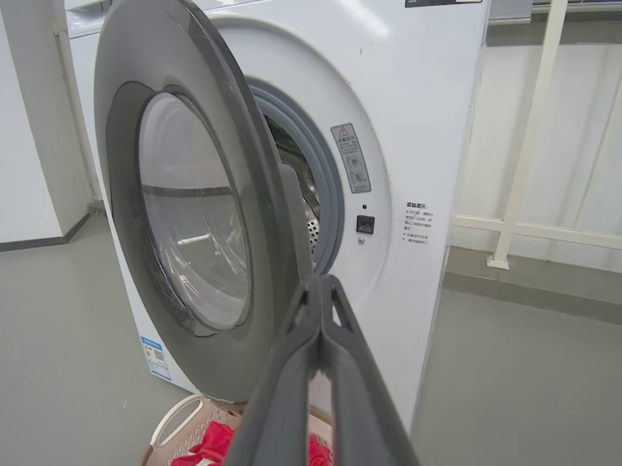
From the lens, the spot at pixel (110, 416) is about 629 mm away.
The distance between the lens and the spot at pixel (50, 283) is 1113 mm.
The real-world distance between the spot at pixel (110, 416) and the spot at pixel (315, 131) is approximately 694 mm.
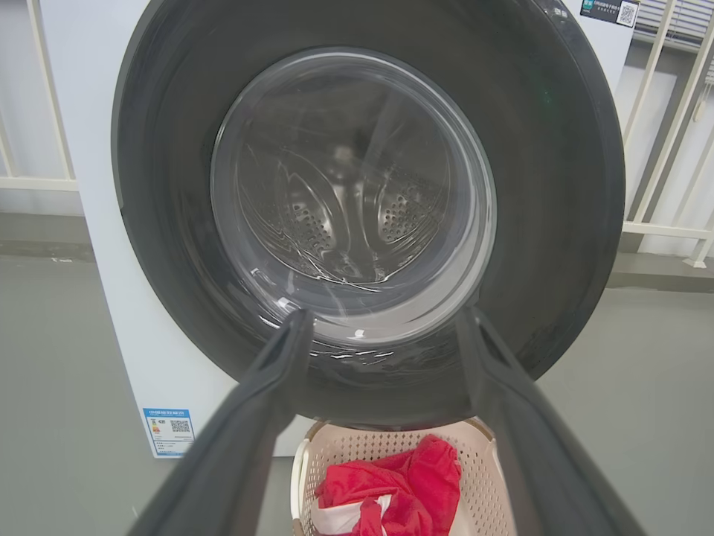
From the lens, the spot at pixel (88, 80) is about 351 mm away.
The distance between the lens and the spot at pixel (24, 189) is 1118 mm.
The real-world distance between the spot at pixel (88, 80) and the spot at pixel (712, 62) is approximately 1714 mm.
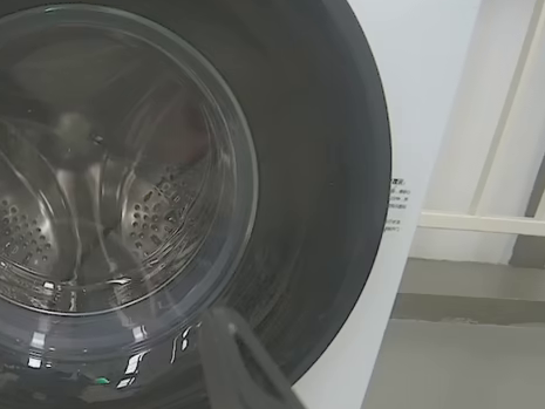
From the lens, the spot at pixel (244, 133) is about 459 mm away.
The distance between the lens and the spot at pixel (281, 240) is 480 mm.
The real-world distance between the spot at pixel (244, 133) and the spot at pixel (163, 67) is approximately 80 mm.
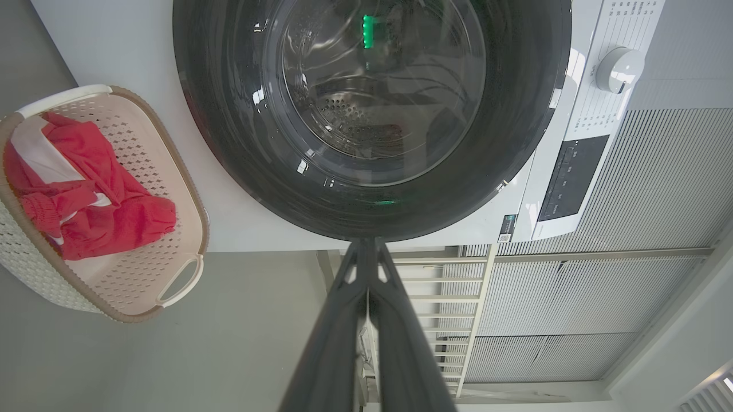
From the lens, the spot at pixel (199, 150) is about 436 mm away.
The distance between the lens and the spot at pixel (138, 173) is 439 mm.
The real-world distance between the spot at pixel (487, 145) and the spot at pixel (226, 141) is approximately 363 mm.
